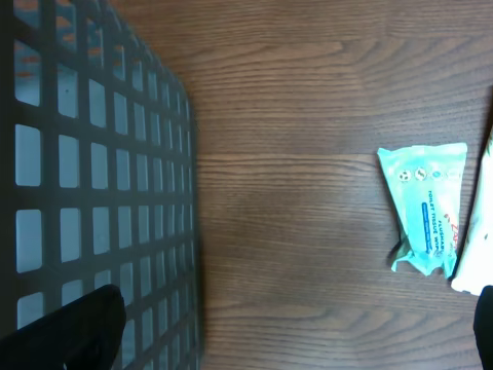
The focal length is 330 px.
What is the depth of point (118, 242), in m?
0.20
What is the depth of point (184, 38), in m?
0.39
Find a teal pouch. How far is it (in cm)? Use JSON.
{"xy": [421, 169], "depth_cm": 31.5}
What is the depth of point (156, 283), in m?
0.26
